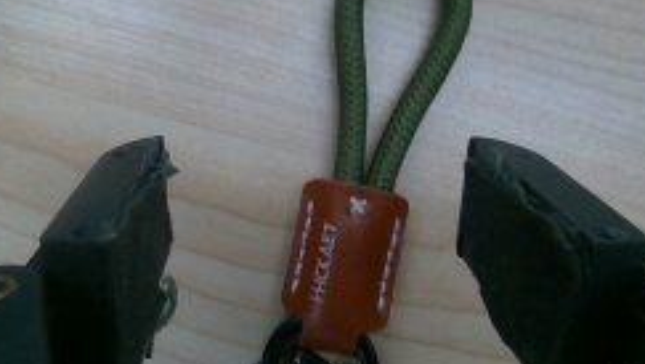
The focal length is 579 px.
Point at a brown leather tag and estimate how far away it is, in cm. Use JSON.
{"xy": [346, 262], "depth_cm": 13.1}
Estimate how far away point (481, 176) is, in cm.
9.1
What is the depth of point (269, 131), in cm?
14.4
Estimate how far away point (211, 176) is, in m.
0.144
